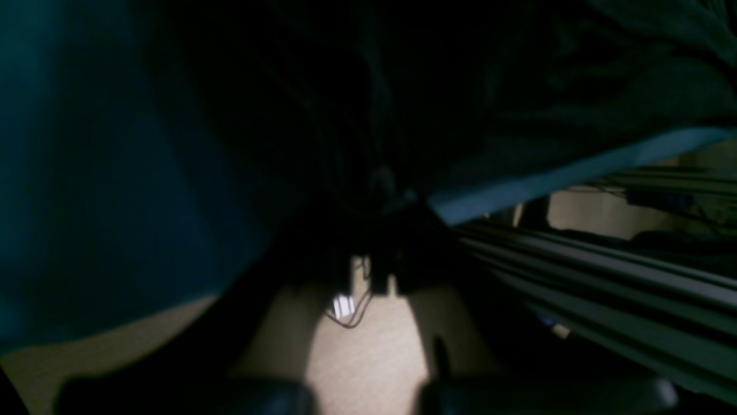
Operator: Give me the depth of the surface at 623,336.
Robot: Looks like 243 millimeters.
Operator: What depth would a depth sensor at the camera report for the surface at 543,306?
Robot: I'd estimate 290 millimeters.
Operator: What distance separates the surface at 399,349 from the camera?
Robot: About 1033 millimeters from the camera.
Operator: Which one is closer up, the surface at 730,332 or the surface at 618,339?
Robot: The surface at 730,332 is nearer.
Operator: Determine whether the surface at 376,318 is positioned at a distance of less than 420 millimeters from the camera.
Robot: No.
